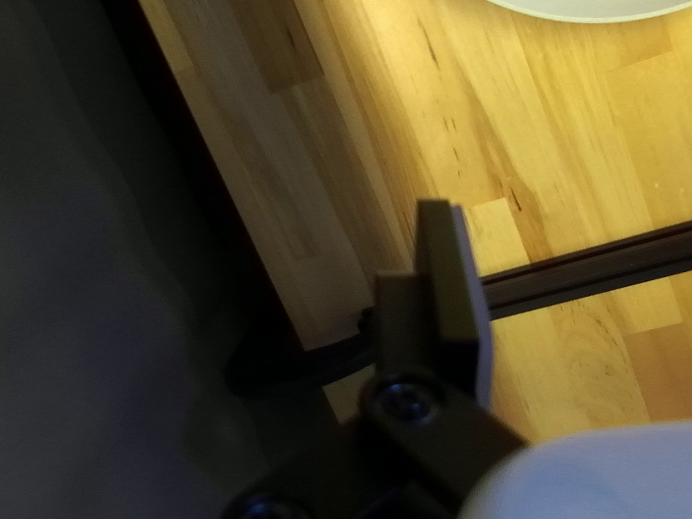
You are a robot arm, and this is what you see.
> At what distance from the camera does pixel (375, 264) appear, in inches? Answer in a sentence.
From the lens, pixel (375, 264) is about 20.7 inches away.
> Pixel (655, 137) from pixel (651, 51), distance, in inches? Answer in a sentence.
A string stretched from pixel (655, 137) to pixel (651, 51) would measure 1.8 inches.
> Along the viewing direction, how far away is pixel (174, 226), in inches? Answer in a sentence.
Measured from the camera, pixel (174, 226) is 26.1 inches away.
